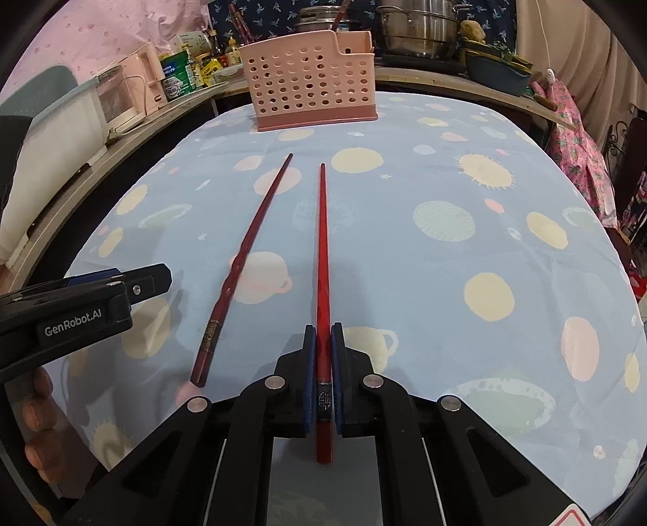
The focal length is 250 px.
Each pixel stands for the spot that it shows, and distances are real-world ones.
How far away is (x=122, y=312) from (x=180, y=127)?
0.647 metres

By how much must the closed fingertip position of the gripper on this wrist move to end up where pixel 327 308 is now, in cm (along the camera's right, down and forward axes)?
(0.0, -1.7, 0.3)

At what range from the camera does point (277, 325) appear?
0.136 m

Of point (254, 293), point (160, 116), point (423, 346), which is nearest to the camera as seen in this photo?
point (423, 346)

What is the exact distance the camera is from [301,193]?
0.209 meters

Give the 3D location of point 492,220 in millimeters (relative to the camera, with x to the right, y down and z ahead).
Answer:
(133, -41, 165)

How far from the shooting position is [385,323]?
129 mm

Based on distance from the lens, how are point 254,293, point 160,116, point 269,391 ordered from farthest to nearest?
point 160,116, point 254,293, point 269,391

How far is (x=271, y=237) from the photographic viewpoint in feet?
0.590

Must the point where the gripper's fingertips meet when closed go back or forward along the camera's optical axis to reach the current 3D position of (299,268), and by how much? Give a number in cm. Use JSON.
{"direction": "forward", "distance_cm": 3.0}

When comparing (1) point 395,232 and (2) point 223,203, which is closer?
(1) point 395,232

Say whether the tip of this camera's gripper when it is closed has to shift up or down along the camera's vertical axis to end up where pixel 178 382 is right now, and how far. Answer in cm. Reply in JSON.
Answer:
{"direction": "down", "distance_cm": 2.8}

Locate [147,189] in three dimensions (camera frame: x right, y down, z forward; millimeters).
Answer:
(-260, -121, 284)

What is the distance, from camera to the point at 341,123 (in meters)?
0.308

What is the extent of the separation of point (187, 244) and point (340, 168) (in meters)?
0.157

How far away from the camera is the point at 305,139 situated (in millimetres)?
283

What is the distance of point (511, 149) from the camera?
0.794ft

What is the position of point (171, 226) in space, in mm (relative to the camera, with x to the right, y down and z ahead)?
(-152, -45, 212)

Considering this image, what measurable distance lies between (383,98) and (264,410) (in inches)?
20.62

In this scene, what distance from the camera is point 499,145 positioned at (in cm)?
24.9

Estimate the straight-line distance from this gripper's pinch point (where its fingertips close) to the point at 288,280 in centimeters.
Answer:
4.7

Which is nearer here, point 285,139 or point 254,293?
point 254,293

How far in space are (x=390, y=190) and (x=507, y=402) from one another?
0.584 ft

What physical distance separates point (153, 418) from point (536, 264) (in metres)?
0.274

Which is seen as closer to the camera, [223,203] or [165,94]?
[223,203]

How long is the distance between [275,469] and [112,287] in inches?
4.18

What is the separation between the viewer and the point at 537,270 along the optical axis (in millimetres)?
131
